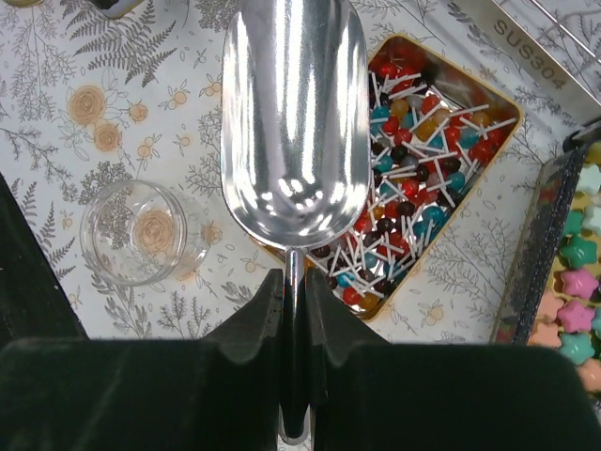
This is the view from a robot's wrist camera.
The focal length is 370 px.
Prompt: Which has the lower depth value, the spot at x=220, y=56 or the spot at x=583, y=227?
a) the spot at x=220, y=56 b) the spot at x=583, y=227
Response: b

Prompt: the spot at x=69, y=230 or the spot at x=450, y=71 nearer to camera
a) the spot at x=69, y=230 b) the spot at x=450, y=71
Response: b

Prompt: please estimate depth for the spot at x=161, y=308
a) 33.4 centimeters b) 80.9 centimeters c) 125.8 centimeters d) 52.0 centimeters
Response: a

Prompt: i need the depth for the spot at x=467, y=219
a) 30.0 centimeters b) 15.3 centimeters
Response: a

